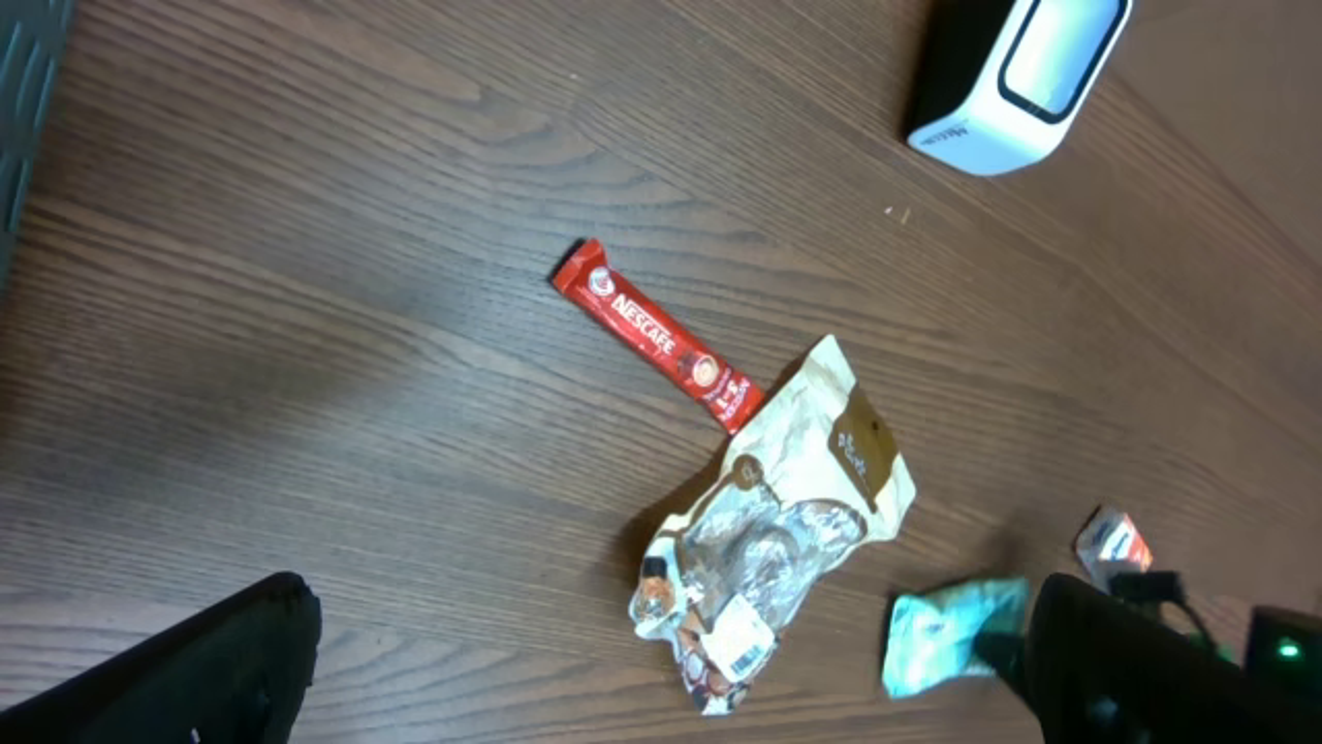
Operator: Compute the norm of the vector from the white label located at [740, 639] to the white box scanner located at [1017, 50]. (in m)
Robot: 0.394
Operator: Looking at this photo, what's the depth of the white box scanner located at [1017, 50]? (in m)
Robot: 0.396
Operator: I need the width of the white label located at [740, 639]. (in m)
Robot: 0.039
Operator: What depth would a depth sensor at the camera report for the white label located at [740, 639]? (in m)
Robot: 0.417
